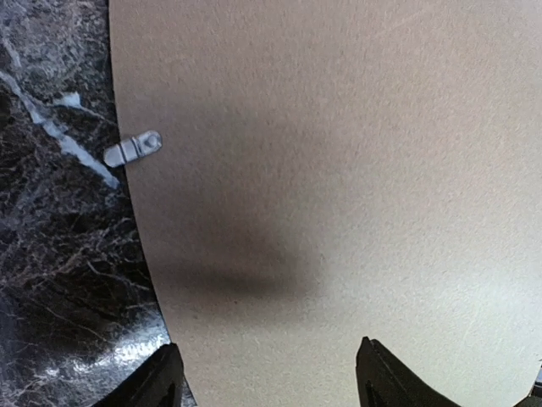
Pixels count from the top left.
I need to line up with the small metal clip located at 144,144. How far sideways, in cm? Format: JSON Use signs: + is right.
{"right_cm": -5.1}

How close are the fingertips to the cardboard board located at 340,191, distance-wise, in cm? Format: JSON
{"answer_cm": 7.7}

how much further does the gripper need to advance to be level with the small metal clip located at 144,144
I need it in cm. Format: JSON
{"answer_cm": 4.7}

